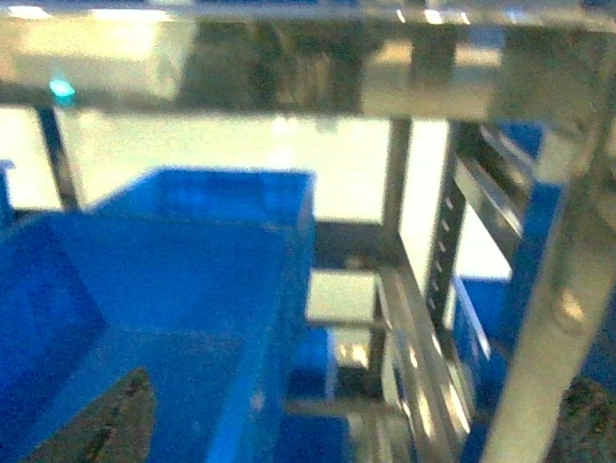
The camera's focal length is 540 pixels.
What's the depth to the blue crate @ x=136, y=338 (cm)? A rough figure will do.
I'd estimate 68 cm.
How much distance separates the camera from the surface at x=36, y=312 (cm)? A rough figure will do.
Roughly 62 cm.
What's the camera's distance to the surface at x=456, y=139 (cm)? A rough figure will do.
Around 88 cm.
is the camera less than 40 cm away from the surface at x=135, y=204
no
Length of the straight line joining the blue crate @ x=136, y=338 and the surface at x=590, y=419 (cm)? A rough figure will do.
Around 66 cm, point to point.
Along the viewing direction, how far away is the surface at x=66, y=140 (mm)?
The surface at x=66, y=140 sits about 977 mm away.
